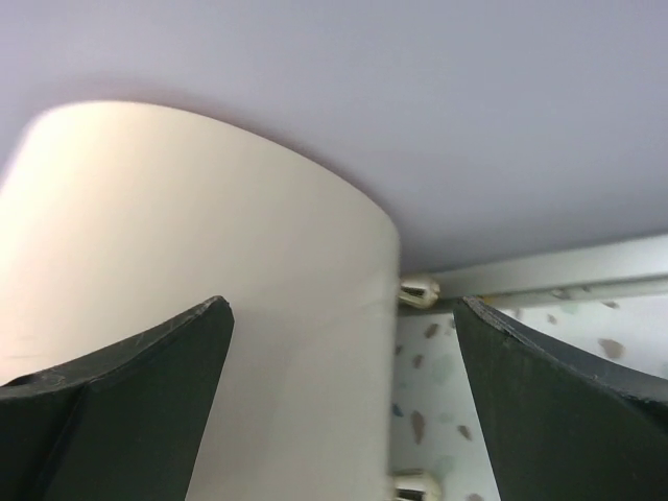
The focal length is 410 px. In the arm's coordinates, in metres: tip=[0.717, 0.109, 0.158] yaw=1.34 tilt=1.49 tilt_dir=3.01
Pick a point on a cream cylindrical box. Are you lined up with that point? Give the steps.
Cream cylindrical box: at (142, 211)
Spot straight below the gripper: (530, 373)
Error right in the picture: about -0.044 m
Error up in the picture: about 0.039 m
Picture right, in the arm's axes = (cos(yaw), sin(yaw)) = (cos(1.34), sin(1.34)) = (0.229, 0.973)
Picture up, in the arm's axes = (-sin(yaw), cos(yaw)) = (-0.973, 0.229)
Move = error right * picture right + error up * picture up = -0.044 * (0.229, 0.973) + 0.039 * (-0.973, 0.229) = (-0.048, -0.034) m
New position = tip + move = (0.717, 0.109) + (-0.048, -0.034) = (0.669, 0.075) m
Length of the move = sqrt((-0.048)^2 + (-0.034)^2) = 0.059 m
Lined up (within 0.02 m)? 0.059 >= 0.02, so no
